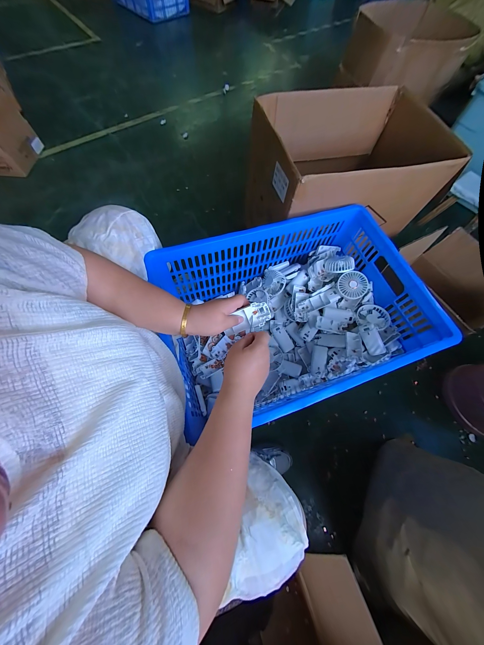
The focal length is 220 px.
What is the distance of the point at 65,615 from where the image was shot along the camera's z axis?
15.7 centimetres

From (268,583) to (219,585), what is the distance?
0.078m

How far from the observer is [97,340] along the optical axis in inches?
9.92

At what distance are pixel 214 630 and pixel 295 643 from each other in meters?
0.198

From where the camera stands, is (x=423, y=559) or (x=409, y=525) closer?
(x=423, y=559)

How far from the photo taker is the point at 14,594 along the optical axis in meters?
0.142

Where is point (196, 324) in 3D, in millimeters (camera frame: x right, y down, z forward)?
(-77, 3, 378)

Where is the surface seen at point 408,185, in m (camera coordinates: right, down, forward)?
(0.475, -0.392, 0.637)

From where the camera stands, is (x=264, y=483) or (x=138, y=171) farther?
(x=138, y=171)

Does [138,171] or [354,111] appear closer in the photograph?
[354,111]

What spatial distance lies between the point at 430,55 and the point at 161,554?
172.0 cm

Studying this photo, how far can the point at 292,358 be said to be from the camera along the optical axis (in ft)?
2.349

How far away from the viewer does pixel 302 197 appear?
0.615 m

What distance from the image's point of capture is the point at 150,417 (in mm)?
269

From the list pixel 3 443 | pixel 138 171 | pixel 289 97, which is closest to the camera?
pixel 3 443

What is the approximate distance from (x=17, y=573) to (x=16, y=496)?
0.154 ft

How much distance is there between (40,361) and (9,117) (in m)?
1.582

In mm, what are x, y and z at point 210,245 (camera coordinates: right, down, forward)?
(-85, -203, 592)

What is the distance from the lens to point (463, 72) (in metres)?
1.265

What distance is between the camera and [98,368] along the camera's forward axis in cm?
24.2

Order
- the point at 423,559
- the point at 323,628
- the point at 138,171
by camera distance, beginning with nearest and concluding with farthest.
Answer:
the point at 423,559, the point at 323,628, the point at 138,171

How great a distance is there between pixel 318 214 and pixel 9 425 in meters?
0.722

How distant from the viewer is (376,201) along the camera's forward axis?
0.678m
